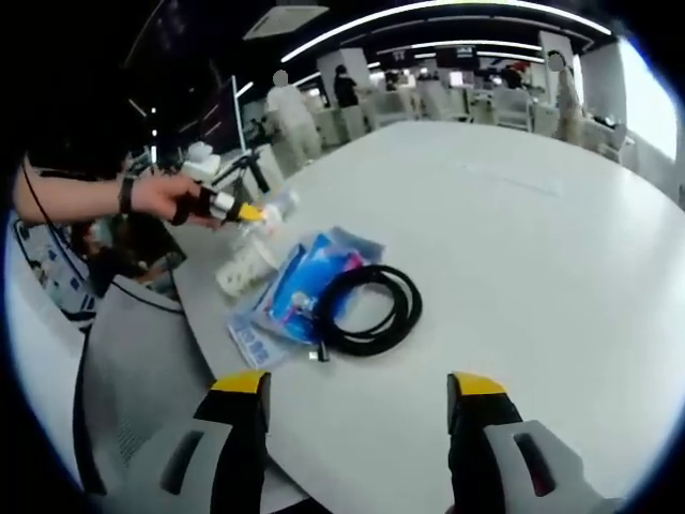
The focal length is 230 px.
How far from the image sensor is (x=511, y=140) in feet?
1.773

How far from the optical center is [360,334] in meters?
0.209

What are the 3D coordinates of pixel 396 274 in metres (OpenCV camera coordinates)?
(0.048, 0.008, 0.246)

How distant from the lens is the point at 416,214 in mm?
348

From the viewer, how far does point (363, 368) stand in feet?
0.648

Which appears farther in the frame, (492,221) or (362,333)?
(492,221)

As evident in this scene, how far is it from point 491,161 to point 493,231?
304 mm

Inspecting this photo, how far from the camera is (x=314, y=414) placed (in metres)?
0.173

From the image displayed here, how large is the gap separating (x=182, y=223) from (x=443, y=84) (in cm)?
343.8

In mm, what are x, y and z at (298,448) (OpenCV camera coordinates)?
(-49, 161, 151)

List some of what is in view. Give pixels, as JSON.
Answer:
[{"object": "table", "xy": [557, 246]}]

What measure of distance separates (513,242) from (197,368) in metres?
0.506

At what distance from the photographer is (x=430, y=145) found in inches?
23.65

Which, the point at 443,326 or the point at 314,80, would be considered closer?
the point at 443,326

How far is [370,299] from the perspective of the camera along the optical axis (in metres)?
0.253

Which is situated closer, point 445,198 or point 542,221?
point 542,221

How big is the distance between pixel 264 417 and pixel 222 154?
75.3 cm

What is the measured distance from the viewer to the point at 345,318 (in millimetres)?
244
